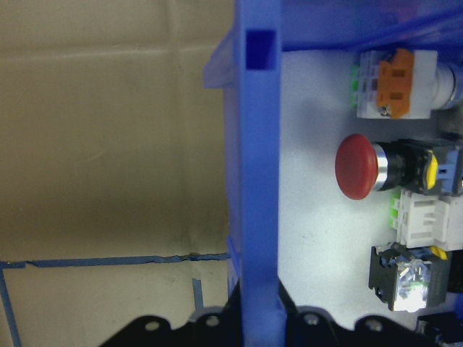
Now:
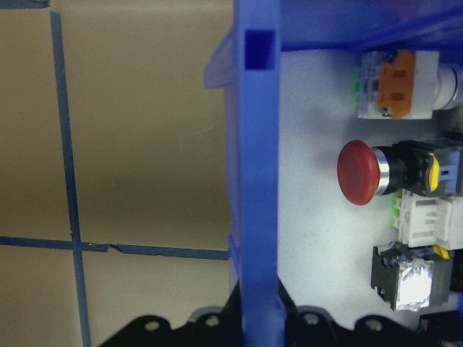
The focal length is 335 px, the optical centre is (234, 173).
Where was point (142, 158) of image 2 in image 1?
[45, 183]
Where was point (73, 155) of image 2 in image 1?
out of view
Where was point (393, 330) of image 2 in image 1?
on the gripper
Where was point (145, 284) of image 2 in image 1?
[63, 293]
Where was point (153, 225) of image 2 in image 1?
[63, 240]
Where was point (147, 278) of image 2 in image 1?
[64, 288]
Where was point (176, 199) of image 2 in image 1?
[80, 216]
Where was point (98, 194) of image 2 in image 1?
[10, 218]
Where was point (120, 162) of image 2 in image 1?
[26, 188]
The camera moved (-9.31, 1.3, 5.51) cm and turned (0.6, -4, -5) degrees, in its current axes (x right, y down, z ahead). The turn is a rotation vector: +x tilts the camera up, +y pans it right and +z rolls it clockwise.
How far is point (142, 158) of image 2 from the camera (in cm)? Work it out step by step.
Same point in image 1: (45, 183)
Lens distortion: small
Corrected for the turn = (45, 183) rotated by (-0.6, 4, 5) degrees = (74, 171)
Disparity in x = 74 - 142 = -68 px
Pixels from centre = 74 - 234 = -160 px
Depth = (focal length * move right - pixels from centre * move ahead) / disparity = (335 * (-9.31) - (-160) * 5.51) / (-68) = (-3118.85 - (-881.6)) / (-68) = -2237.25 / (-68) = 32.9 cm
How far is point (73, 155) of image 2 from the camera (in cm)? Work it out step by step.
Same point in image 1: out of view, so can't triangulate
Estimated depth: about 33.4 cm
